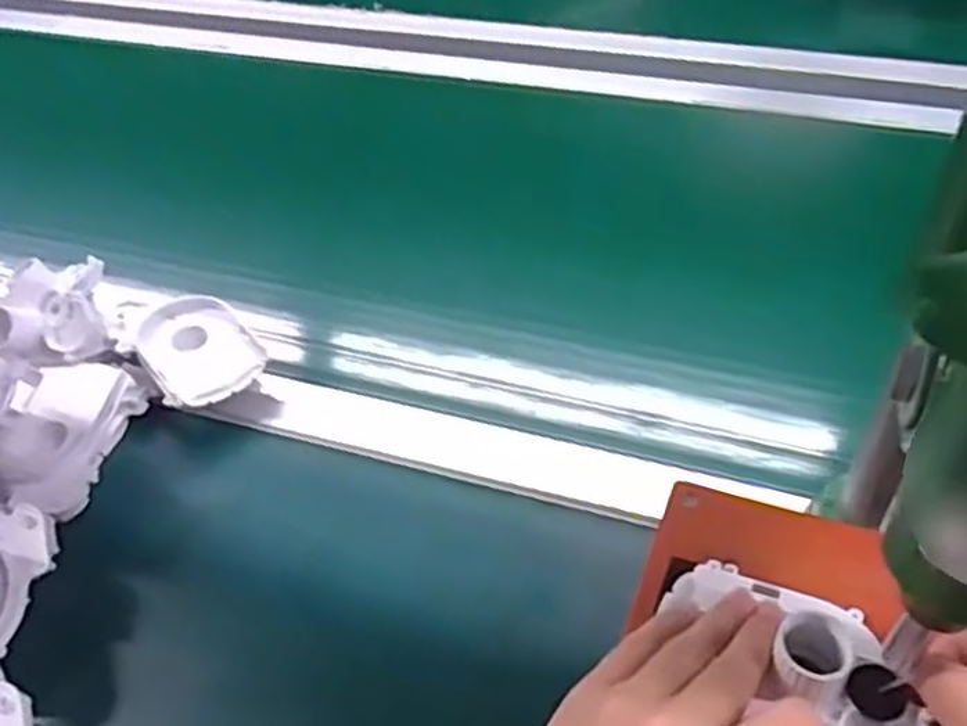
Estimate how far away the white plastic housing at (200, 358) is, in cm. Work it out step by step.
Edge pixels: (169, 300), (227, 398)
True span: about 7.2 cm
Apparent span = sqrt((227 - 169)^2 + (398 - 300)^2) = 114 px
Focal length: about 860 px
Depth = focal length * true span / apparent span = 860 * 7.2 / 114 = 54.3 cm
